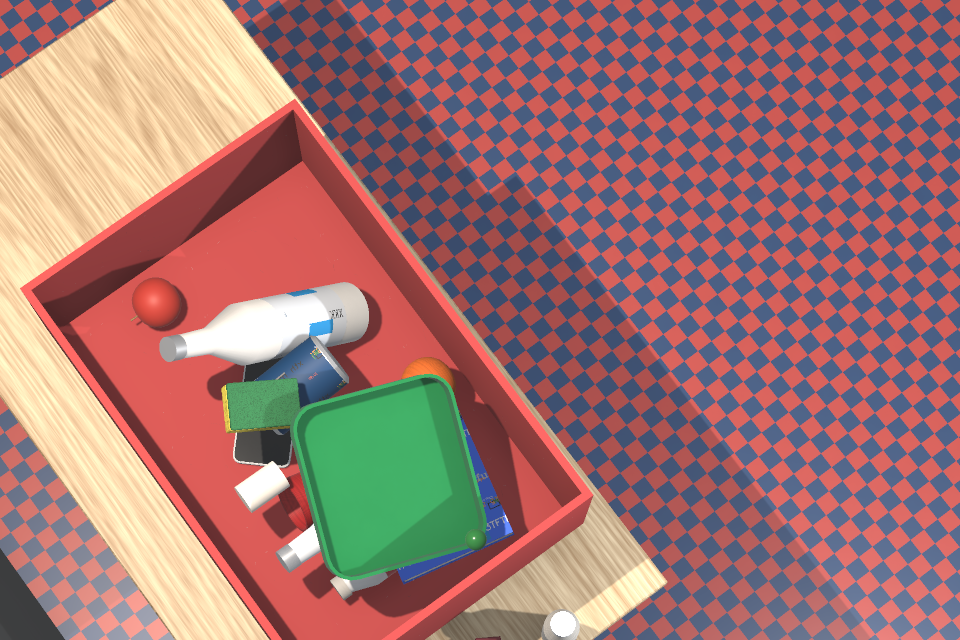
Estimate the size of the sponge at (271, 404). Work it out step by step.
Physical span ≈ 9.2 cm
Edge pixels: (223, 408), (299, 402)
Span in the image = √((299 - 223)² + (408 - 402)²) = 76 px
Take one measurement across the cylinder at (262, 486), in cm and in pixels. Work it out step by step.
Physical span ≈ 5.7 cm
Edge pixels: (242, 500), (281, 473)
Span in the image = √((281 - 242)² + (500 - 473)²) = 47 px
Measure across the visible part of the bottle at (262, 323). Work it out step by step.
Physical span ≈ 7.4 cm
Edge pixels: (258, 299), (270, 359)
Span in the image = √((270 - 258)² + (359 - 299)²) = 61 px
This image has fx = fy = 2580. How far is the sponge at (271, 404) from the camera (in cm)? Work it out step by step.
Distance = focal length · physical span / span in the image = 2580 · 9.2 / 76 = 312.3 cm
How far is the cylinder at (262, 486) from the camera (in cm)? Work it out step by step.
Distance = focal length · physical span / span in the image = 2580 · 5.7 / 47 = 312.9 cm
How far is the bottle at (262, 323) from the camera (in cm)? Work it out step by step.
Distance = focal length · physical span / span in the image = 2580 · 7.4 / 61 = 313.0 cm
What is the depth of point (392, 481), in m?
3.088
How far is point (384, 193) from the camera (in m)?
4.271
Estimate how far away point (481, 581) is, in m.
3.034
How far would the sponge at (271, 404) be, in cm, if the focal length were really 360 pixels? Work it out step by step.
Distance = focal length · physical span / span in the image = 360 · 9.2 / 76 = 43.6 cm
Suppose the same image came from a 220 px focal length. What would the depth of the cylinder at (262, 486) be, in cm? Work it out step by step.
Distance = focal length · physical span / span in the image = 220 · 5.7 / 47 = 26.7 cm
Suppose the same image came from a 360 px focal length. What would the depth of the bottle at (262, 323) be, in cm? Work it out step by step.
Distance = focal length · physical span / span in the image = 360 · 7.4 / 61 = 43.7 cm
